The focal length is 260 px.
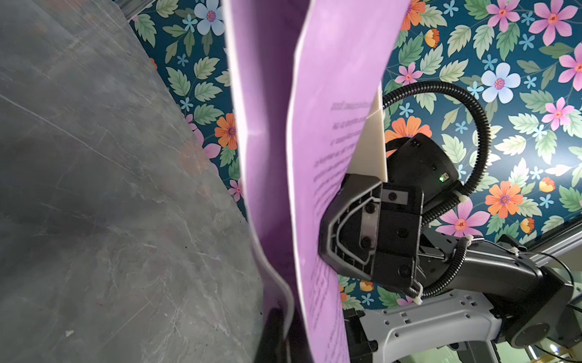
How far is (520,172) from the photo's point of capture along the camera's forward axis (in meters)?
0.667

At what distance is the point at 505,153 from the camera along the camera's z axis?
25.93 inches

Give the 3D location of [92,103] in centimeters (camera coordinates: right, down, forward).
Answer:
(-26.6, -9.9, 34.5)

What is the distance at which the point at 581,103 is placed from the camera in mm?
624

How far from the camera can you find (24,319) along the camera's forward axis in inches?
7.11

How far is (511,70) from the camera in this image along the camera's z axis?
2.023 feet

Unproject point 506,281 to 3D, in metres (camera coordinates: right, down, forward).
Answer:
(0.276, 0.119, 0.345)

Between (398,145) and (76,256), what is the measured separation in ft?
1.018

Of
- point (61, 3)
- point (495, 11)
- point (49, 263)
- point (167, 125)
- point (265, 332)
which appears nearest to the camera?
point (265, 332)

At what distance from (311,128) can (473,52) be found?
74.3 cm

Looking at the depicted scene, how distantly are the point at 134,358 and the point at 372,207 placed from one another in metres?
0.244

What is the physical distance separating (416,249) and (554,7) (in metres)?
0.767

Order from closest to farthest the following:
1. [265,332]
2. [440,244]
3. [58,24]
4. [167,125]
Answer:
[265,332] < [440,244] < [58,24] < [167,125]

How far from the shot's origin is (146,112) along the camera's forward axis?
0.466 meters

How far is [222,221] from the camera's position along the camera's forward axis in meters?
0.547

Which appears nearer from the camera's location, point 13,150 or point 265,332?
point 265,332

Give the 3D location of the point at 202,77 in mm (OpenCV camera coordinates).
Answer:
(-223, -244, 645)

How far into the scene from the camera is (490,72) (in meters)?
0.620

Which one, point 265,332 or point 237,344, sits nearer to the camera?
point 265,332

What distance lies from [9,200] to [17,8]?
0.254 m

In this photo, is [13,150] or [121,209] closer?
[13,150]

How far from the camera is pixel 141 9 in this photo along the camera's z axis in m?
0.609

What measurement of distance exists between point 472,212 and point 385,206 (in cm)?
64.8
